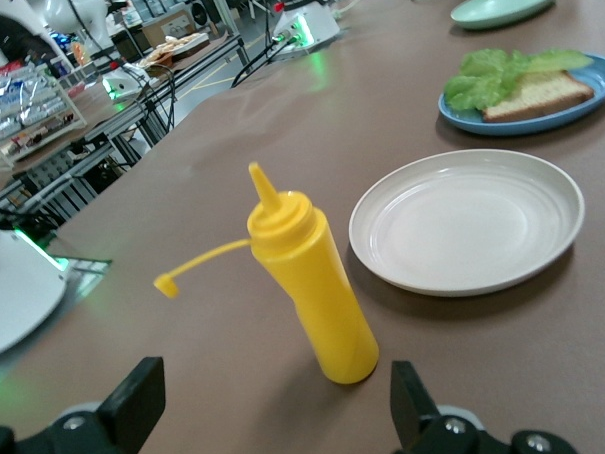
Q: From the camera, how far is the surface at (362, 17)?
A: 124.2 centimeters
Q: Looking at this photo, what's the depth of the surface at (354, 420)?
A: 26.2 centimeters
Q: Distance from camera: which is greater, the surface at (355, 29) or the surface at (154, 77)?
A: the surface at (154, 77)
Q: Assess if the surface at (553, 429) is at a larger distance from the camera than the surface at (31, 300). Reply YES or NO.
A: NO
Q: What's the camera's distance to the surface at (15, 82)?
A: 135.9 centimeters
